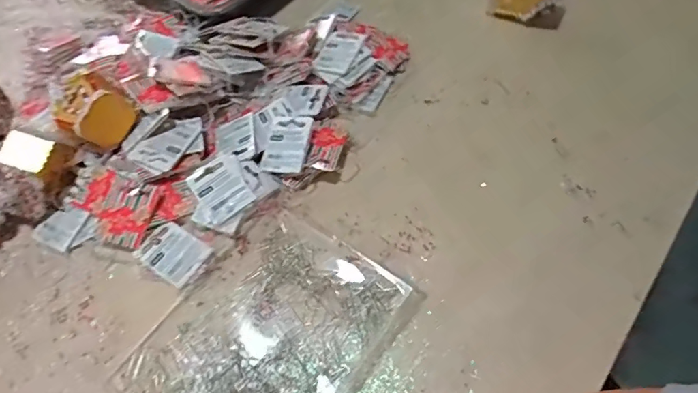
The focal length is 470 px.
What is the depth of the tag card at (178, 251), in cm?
41.7
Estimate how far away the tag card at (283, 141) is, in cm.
45.1
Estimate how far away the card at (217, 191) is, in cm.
43.4
